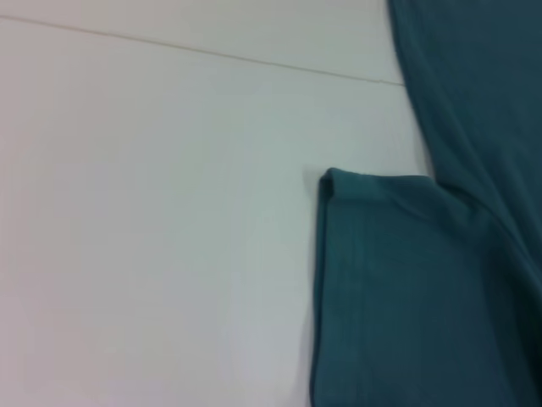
[INFO] closer: the spot at pixel (172, 342) or the sleeve at (381, 281): the spot at pixel (172, 342)
[INFO] camera proximity the spot at pixel (444, 22) vs the spot at pixel (240, 279): the spot at pixel (240, 279)
[INFO] the spot at pixel (394, 374) distance from viewpoint: 227 millimeters
